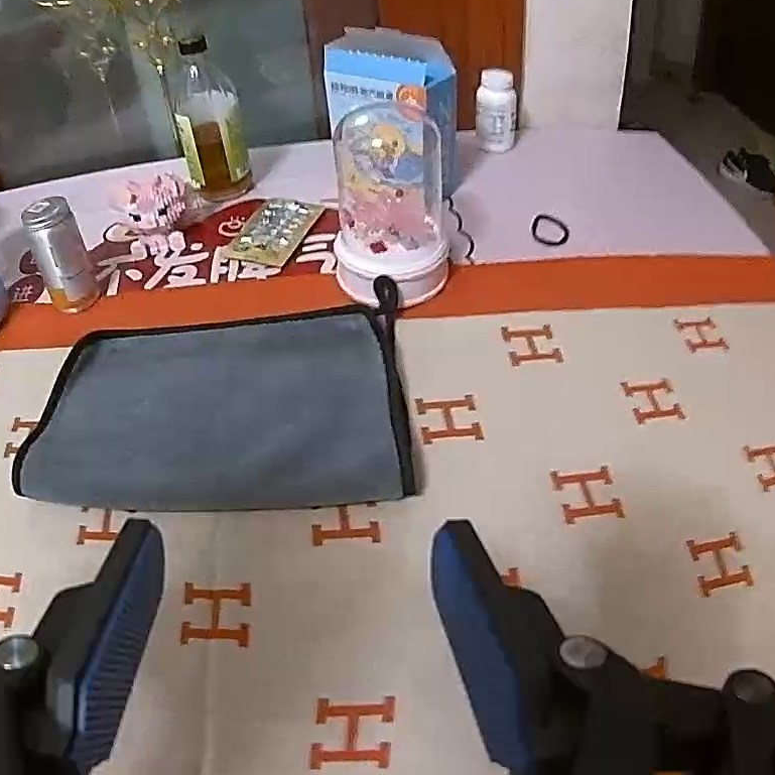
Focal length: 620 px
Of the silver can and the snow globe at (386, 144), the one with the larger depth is the silver can.
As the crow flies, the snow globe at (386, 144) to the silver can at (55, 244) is 12.6 inches.
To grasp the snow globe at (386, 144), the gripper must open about 3.4 inches.
